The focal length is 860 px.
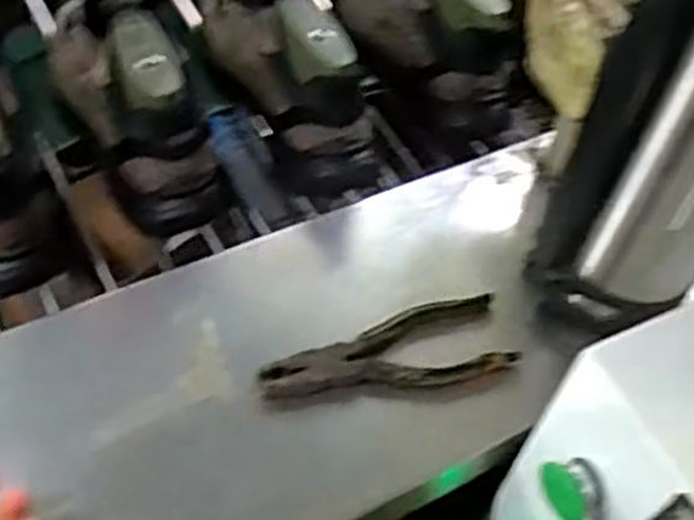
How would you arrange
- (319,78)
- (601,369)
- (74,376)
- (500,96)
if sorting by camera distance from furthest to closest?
(500,96)
(319,78)
(74,376)
(601,369)

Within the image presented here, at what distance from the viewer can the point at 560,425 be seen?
537 mm

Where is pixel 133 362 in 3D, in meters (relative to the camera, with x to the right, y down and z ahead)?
(-0.156, 0.075, 0.633)

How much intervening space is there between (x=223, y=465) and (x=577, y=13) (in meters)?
0.398

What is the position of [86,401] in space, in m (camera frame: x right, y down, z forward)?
(-0.181, 0.099, 0.607)

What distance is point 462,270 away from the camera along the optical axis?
712 millimetres

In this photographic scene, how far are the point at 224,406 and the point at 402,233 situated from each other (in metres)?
0.222

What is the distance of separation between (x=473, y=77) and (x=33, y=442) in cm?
49.1

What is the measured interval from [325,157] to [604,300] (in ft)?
0.877

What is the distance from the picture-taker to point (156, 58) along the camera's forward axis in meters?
0.676

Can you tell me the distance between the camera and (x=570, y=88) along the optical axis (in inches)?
24.86

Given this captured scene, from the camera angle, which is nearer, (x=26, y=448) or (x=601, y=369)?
(x=601, y=369)

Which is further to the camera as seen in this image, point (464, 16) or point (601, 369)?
point (464, 16)

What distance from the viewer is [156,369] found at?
626 mm

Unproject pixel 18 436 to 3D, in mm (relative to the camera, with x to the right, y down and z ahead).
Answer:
(-219, 118, 581)

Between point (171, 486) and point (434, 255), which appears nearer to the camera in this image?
point (171, 486)

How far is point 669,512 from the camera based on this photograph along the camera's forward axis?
1.508 feet

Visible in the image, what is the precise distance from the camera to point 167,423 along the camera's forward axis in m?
0.598

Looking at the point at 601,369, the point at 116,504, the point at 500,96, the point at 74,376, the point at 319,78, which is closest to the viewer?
the point at 601,369

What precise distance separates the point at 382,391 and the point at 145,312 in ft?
0.633

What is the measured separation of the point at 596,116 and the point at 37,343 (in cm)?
43.5

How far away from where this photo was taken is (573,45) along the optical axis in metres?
0.608

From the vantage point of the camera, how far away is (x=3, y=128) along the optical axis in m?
0.642
